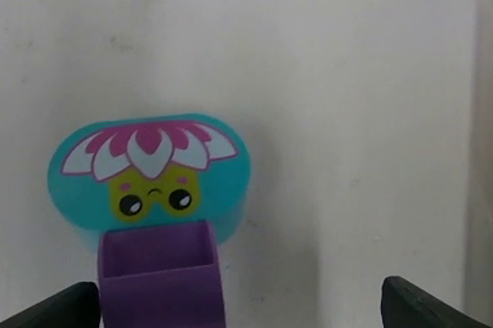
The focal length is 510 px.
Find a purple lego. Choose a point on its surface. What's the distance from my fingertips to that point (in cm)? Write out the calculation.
Where the fingertips would meet: at (239, 292), depth: about 14.9 cm
Purple lego: at (158, 273), depth: about 13.8 cm
Ahead = object depth - fingertip depth = 13.8 - 14.9 = -1.1 cm
Right of the fingertips: about -2.1 cm
Down from the fingertips: about -0.7 cm
Distance = sqrt(ahead^2 + right^2 + down^2) = sqrt((-1.1)^2 + (-2.1)^2 + (-0.7)^2) = 2.5 cm
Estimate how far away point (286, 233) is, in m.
0.201
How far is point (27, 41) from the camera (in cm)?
19.2
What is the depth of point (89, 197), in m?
0.155
